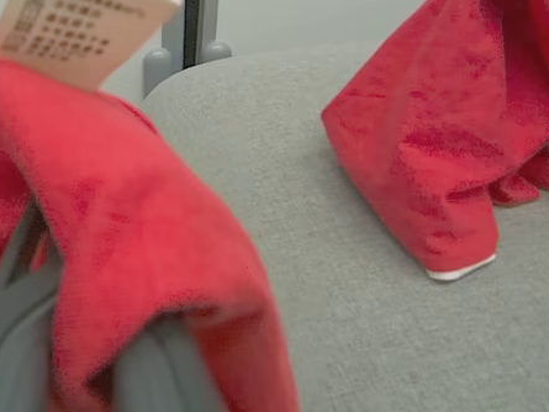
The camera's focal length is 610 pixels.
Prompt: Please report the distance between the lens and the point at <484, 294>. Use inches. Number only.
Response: 12.4

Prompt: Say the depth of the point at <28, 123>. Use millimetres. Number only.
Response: 72

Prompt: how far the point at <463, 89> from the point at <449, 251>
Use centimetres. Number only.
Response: 7.4

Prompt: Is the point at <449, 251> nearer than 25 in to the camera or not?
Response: Yes

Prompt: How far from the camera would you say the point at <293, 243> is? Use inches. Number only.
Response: 13.3

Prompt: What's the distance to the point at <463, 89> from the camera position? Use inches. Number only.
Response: 12.2

